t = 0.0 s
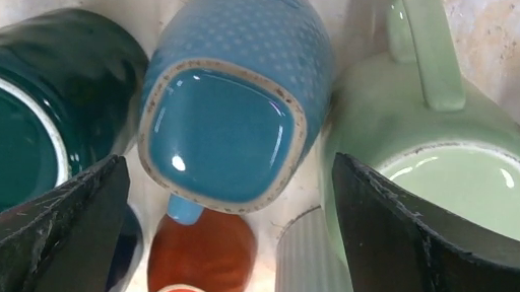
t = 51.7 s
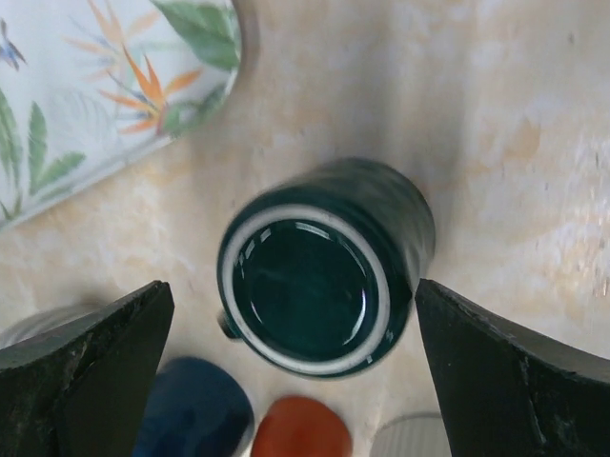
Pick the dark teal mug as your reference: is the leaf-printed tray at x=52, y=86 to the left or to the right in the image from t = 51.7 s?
left
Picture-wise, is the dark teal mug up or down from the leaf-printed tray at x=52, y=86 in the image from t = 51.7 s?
down
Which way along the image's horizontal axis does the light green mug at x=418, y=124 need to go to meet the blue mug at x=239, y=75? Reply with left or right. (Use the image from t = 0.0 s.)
left
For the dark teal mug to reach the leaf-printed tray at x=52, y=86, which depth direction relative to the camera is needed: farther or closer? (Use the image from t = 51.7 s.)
farther
